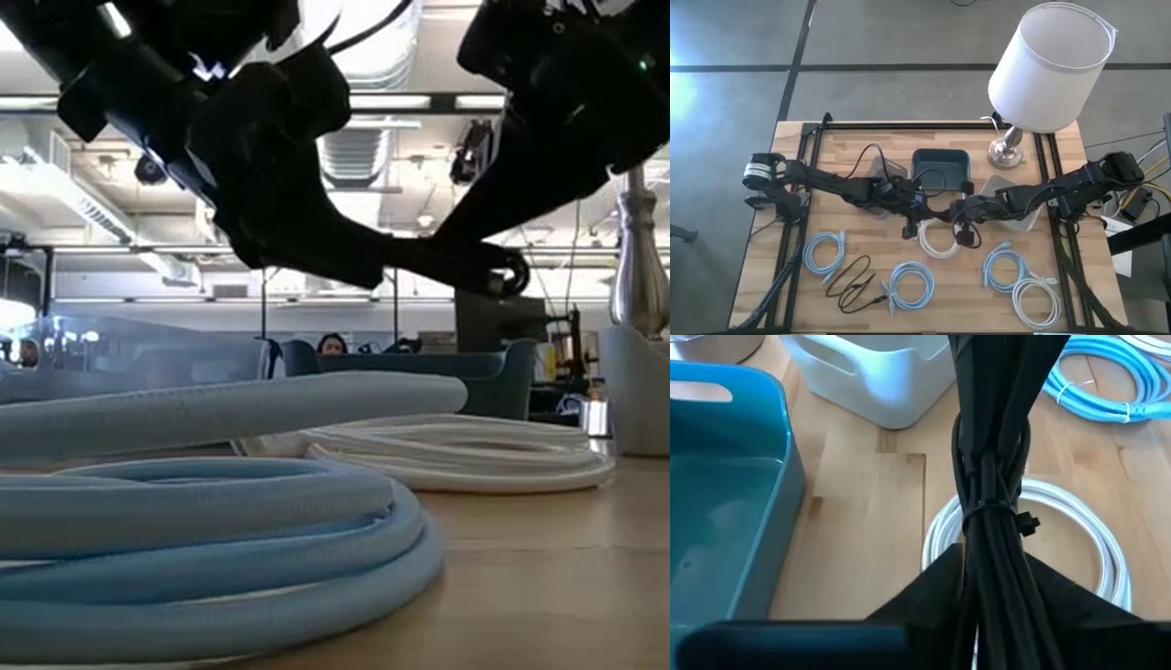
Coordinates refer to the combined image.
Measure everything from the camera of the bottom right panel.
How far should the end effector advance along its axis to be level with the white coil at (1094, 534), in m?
0.102 meters
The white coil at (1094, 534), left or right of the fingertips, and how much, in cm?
9.0 centimeters right
